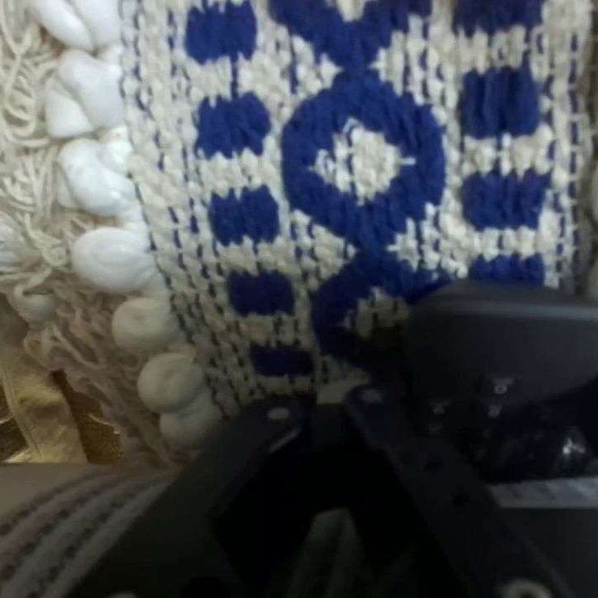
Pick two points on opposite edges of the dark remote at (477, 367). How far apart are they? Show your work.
True size ≈ 4.4 cm
Opposite edges: (403, 340), (573, 403)
Size in the image = √((573 - 403)² + (403 - 340)²) = 181 px
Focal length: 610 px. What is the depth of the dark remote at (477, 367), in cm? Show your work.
Distance from the camera = focal length · true size / size in the image = 610 · 4.4 / 181 = 14.8 cm
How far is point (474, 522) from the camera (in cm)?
8.2
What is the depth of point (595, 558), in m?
0.09
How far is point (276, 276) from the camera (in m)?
0.16
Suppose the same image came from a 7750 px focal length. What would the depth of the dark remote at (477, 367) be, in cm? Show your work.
Distance from the camera = focal length · true size / size in the image = 7750 · 4.4 / 181 = 188.4 cm
